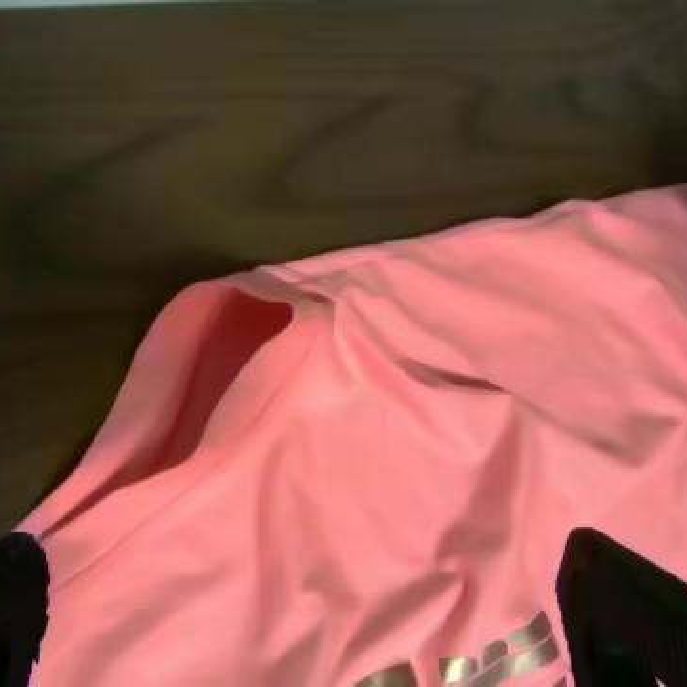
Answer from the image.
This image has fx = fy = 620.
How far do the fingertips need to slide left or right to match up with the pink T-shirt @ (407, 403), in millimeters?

right by 50 mm

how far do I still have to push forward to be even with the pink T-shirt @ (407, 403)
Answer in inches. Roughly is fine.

6 in

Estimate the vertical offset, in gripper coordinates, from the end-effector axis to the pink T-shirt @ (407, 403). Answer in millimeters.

down by 66 mm

